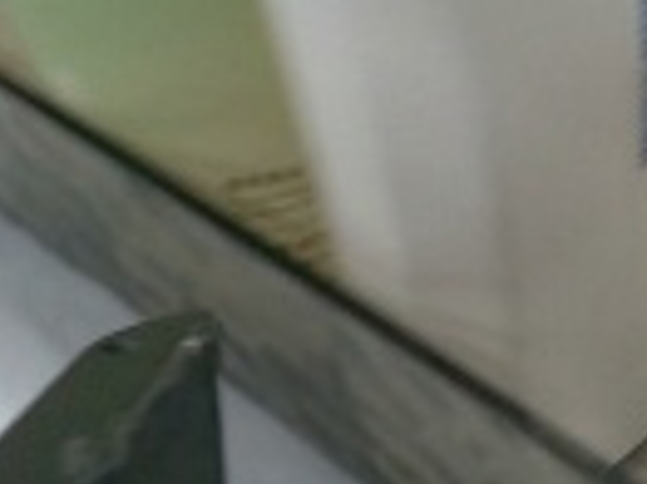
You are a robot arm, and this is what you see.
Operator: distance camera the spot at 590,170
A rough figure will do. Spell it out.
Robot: Fourteen centimetres.
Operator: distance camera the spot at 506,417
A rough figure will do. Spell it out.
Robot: Fourteen centimetres.
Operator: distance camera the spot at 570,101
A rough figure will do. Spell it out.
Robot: Thirteen centimetres.
